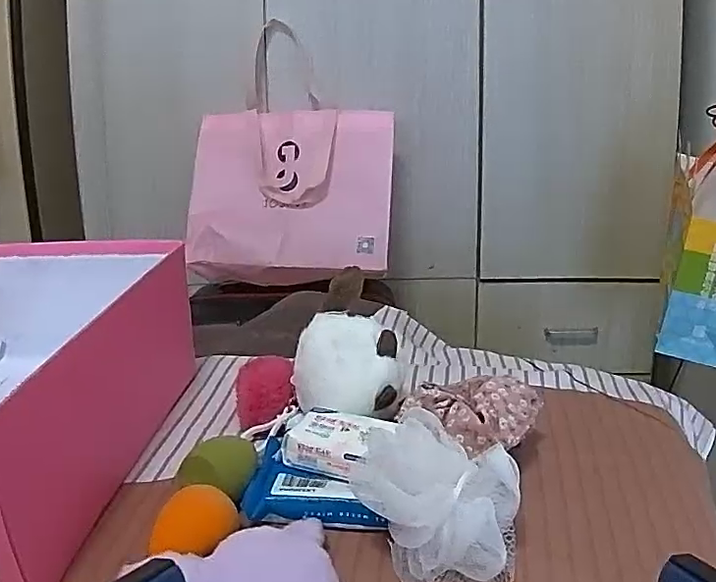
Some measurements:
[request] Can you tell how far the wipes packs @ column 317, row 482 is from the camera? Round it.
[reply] 40 cm.
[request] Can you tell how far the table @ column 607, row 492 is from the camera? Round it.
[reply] 41 cm.
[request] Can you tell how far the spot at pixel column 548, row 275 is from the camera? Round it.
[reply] 126 cm.
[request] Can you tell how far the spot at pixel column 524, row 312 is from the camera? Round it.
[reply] 128 cm.
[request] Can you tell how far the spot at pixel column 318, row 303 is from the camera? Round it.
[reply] 77 cm.
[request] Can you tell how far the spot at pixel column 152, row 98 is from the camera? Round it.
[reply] 118 cm.
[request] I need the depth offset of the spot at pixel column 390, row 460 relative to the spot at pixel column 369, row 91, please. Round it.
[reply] -83 cm.
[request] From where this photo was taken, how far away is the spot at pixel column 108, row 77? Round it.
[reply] 117 cm.
